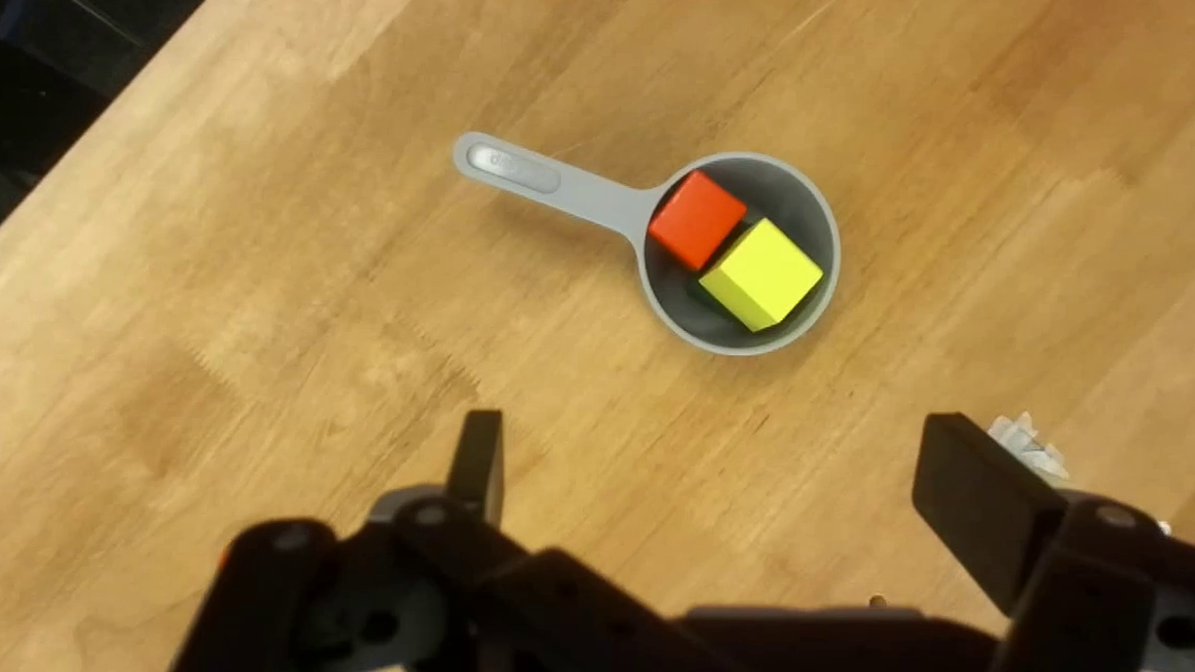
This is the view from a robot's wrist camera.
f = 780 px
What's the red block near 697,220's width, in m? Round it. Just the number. 0.03
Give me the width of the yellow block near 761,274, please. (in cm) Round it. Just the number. 4
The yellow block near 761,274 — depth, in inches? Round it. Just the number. 13
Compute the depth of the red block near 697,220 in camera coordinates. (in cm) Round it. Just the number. 32
